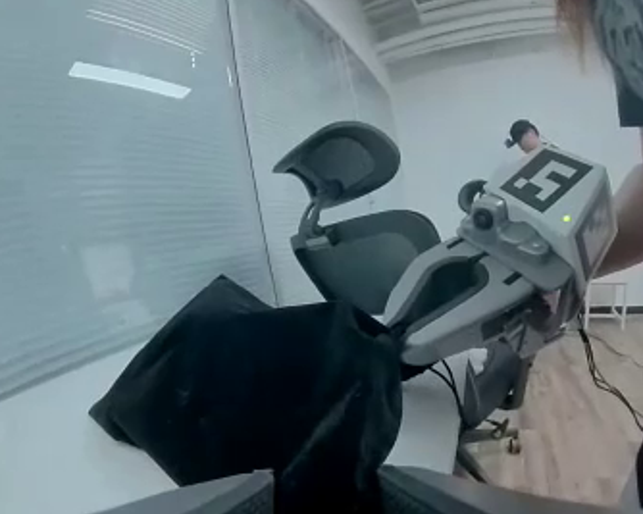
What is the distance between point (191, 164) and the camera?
2.457ft

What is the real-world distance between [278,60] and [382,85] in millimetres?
1775

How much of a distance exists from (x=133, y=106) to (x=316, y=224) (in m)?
0.527

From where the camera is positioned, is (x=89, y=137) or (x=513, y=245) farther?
(x=89, y=137)

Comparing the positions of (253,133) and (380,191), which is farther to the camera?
(380,191)

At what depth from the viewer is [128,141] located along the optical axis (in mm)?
597

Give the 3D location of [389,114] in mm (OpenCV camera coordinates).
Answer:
(632, -1355, 2675)

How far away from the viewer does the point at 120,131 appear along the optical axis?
22.87 inches

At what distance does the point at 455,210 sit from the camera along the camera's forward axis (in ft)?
8.736

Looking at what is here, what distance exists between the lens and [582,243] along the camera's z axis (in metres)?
0.155

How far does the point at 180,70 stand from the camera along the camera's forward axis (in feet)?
2.420

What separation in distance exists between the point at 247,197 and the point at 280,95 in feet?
1.762

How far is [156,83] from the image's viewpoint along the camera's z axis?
2.208ft

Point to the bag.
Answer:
(239, 384)

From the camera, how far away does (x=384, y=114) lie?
2517 mm

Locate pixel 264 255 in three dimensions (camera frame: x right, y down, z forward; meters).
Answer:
(-0.185, -0.009, 0.946)

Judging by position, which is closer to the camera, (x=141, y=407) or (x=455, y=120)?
(x=141, y=407)

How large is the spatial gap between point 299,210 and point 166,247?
0.580 metres
